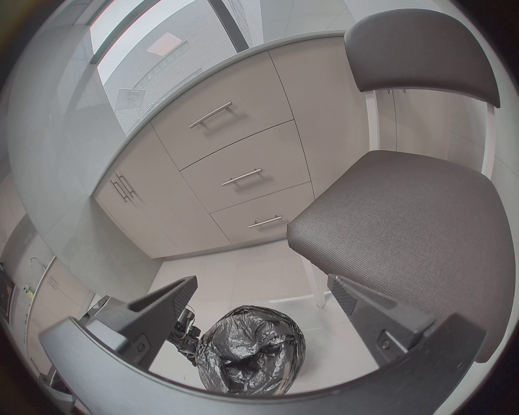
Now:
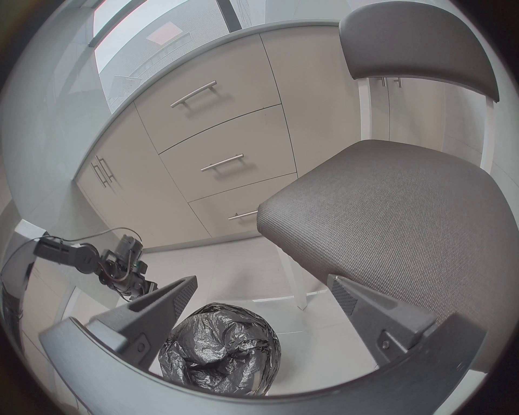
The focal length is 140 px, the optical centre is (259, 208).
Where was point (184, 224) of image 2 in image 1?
[206, 233]
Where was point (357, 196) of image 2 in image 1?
[366, 219]
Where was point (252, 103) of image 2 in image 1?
[267, 120]
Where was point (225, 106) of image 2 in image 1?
[241, 125]
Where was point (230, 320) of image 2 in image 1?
[261, 319]
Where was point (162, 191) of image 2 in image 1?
[184, 204]
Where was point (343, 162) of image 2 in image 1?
[355, 181]
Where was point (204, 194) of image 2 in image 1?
[225, 205]
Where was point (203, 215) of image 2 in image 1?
[224, 224]
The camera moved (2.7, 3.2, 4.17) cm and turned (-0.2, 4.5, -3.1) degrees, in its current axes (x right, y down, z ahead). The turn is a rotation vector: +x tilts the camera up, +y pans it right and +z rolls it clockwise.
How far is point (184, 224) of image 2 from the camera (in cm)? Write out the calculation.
In image 1: (206, 233)
Lens distortion: too large to triangulate
Depth ≈ 62.5 cm
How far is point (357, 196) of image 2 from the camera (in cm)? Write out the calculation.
In image 1: (366, 219)
Lens distortion: too large to triangulate
Depth ≈ 12.1 cm
